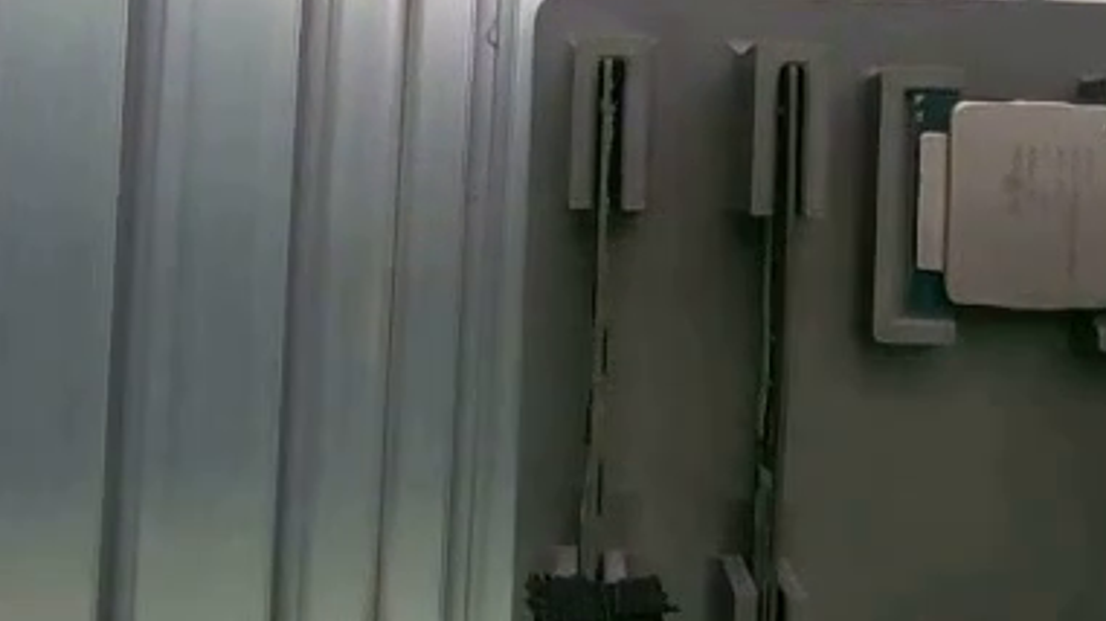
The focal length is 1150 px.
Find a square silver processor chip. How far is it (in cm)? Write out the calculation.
Position in the image: (1040, 172)
Edge pixels: (1039, 103), (1039, 309)
Size in the image = 309 - 103 = 206 px
Real size ≈ 4.3 cm
Distance from the camera = focal length * real size / size in the image = 1150 * 4.3 / 206 = 24.0 cm
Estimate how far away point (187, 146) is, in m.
0.259
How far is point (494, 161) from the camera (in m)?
0.259
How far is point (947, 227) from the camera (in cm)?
23.6
